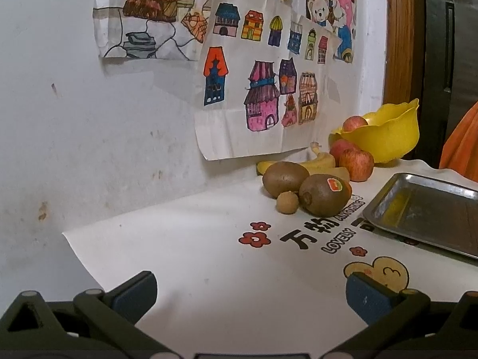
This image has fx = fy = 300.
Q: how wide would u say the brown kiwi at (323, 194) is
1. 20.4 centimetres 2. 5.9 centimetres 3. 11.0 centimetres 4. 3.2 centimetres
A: 2
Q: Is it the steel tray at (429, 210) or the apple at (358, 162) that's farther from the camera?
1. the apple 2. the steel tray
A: 1
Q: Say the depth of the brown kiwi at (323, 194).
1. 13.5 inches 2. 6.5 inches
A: 1
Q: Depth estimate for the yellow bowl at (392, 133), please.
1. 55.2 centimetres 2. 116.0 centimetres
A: 1
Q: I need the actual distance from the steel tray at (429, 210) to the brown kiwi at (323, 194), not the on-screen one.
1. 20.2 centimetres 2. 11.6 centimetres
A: 1
